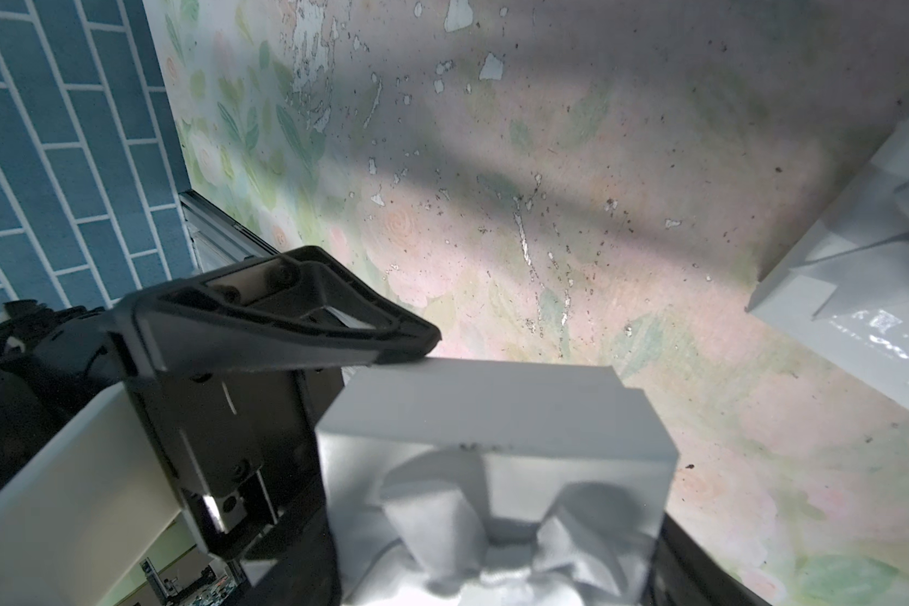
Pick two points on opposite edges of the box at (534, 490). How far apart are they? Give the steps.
True size ≈ 6.9 cm
Opposite edges: (325, 487), (667, 493)
Size in pixels = √((667 - 325)² + (493 - 487)²) = 342 px
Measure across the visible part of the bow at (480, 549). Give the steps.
True size ≈ 5.5 cm
Opposite edges: (387, 547), (648, 553)
Size in pixels = √((648 - 387)² + (553 - 547)²) = 261 px
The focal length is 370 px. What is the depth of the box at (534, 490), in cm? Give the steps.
Distance = focal length · true size / size in pixels = 370 · 6.9 / 342 = 7.5 cm
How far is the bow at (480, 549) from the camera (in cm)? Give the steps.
Distance = focal length · true size / size in pixels = 370 · 5.5 / 261 = 7.8 cm
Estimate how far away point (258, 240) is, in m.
0.479
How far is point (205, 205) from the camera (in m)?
0.557
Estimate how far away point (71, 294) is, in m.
0.524
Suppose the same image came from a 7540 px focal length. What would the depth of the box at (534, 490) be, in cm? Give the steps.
Distance = focal length · true size / size in pixels = 7540 · 6.9 / 342 = 152.1 cm
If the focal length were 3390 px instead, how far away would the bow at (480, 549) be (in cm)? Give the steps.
Distance = focal length · true size / size in pixels = 3390 · 5.5 / 261 = 71.4 cm
